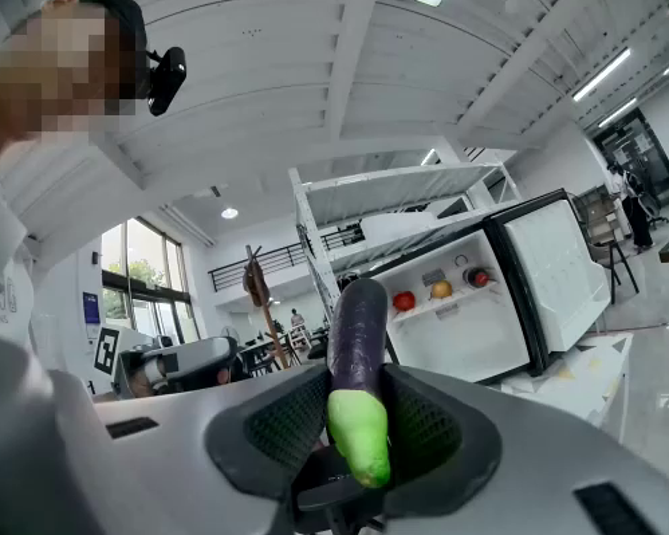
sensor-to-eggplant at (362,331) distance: 4.4 inches
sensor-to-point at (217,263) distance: 246.2 inches
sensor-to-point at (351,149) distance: 74.9 inches
